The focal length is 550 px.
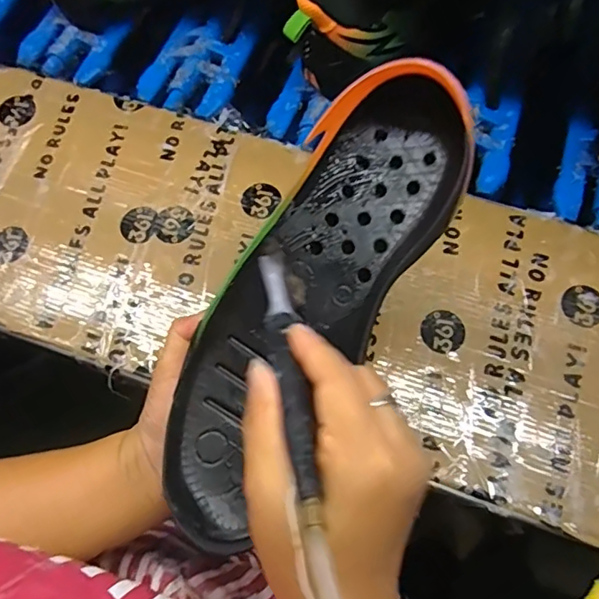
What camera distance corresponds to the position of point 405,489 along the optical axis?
7.98 inches

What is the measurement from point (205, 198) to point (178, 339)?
0.17m

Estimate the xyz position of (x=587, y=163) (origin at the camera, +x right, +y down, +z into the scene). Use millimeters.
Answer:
(275, -130, 523)

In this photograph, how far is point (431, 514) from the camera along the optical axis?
109.1cm

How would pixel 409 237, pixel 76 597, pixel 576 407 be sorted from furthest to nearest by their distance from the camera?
pixel 576 407 → pixel 409 237 → pixel 76 597

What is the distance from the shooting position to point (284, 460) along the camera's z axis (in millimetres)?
212

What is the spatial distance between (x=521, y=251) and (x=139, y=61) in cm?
43.7

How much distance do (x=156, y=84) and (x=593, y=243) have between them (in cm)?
44.7

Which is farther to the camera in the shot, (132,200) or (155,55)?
(155,55)

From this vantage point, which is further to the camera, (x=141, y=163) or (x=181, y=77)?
(x=181, y=77)

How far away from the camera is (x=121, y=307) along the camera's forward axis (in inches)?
17.09

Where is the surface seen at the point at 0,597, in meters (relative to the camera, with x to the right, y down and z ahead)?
(-0.118, 0.118, 0.216)

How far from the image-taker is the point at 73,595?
236 mm

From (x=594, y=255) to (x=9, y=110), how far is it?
527 millimetres

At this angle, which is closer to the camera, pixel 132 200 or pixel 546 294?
pixel 546 294

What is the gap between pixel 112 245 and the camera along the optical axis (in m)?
0.46

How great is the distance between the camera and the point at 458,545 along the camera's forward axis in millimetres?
1057

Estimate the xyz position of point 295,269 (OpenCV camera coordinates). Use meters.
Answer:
(-0.002, -0.017, 0.313)

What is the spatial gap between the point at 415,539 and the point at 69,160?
95.5 cm

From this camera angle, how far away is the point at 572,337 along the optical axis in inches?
16.30

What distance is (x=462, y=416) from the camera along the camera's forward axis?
39.6 centimetres

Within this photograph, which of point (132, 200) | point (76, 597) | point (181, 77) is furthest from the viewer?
point (181, 77)

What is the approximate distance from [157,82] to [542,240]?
1.352 feet
